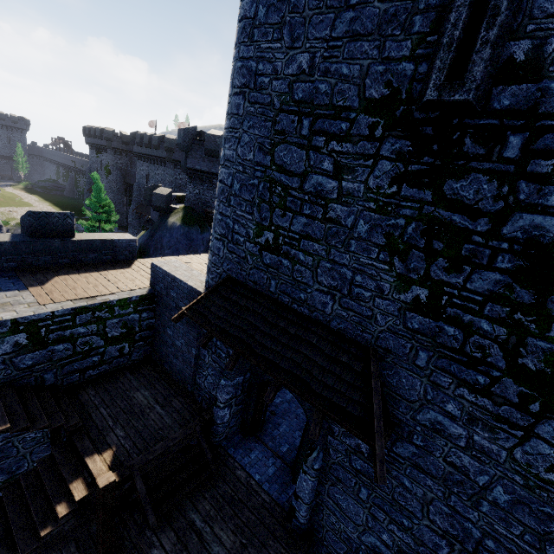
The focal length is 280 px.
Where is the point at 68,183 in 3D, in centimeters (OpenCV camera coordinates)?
(-5421, -2423, 7212)

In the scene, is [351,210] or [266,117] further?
[266,117]

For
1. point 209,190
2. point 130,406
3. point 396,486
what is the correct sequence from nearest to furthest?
point 396,486
point 130,406
point 209,190

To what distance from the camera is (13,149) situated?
3051 inches

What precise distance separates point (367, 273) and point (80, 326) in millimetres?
8505

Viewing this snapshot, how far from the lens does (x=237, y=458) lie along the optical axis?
8656 mm

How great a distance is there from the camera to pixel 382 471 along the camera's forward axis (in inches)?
181

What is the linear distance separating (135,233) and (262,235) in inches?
1900

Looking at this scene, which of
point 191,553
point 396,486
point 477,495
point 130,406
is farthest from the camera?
point 130,406

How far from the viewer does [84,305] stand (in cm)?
836

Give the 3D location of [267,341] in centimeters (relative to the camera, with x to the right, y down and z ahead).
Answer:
(-21, 151, 649)

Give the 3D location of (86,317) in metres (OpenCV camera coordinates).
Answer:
(-5.84, 1.24, 8.52)

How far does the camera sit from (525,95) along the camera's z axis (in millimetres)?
3709

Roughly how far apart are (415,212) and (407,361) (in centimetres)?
268

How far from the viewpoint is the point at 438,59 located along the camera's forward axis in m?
4.11

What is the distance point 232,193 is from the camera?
7.27m

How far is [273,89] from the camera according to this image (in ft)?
20.0

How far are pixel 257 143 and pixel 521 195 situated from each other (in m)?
5.12

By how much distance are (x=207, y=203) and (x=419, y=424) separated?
25.3 metres

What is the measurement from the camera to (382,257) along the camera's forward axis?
514 centimetres

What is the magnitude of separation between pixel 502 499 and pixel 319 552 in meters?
4.90

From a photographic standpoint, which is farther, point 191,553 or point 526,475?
point 191,553
